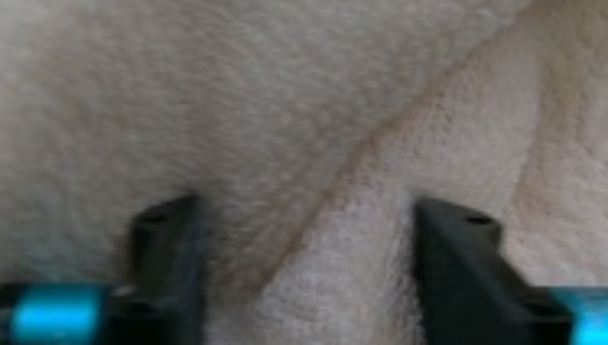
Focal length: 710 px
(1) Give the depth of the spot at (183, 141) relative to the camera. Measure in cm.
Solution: 10.8 centimetres
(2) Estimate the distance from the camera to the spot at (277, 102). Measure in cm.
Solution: 11.1 centimetres
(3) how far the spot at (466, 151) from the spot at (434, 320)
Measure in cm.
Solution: 4.0 centimetres
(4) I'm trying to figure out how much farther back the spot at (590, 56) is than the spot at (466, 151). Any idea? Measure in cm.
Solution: 2.2 centimetres
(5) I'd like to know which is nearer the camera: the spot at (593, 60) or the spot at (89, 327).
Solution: The spot at (89, 327)
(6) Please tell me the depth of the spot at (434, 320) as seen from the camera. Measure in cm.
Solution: 9.6 centimetres
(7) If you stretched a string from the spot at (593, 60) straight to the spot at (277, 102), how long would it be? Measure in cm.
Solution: 7.2 centimetres
